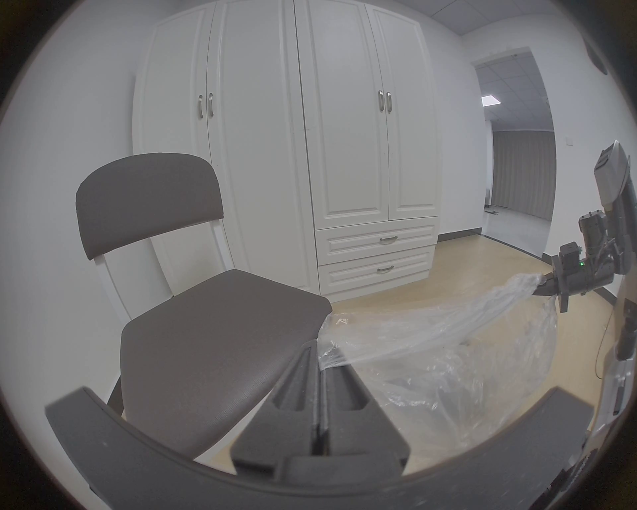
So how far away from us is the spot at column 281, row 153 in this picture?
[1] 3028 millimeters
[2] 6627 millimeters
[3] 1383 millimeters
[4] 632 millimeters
[4] 632 millimeters
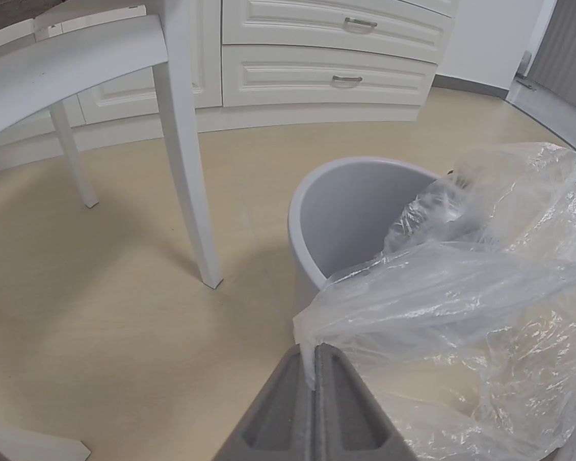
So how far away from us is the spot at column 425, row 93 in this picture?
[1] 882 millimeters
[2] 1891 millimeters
[1] 882 millimeters
